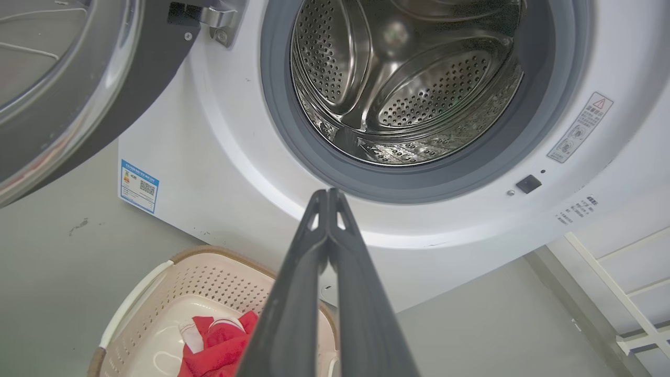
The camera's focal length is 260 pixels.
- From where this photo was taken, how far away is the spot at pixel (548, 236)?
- 0.358 m
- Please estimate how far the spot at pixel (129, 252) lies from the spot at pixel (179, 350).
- 0.199 m
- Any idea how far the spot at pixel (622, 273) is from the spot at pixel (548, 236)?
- 1.745 m
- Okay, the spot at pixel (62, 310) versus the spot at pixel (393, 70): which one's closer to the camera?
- the spot at pixel (62, 310)
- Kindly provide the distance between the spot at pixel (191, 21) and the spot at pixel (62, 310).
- 0.467 m
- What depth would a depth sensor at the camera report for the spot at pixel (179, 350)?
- 0.418 m
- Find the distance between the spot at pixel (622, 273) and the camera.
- 1.382 m
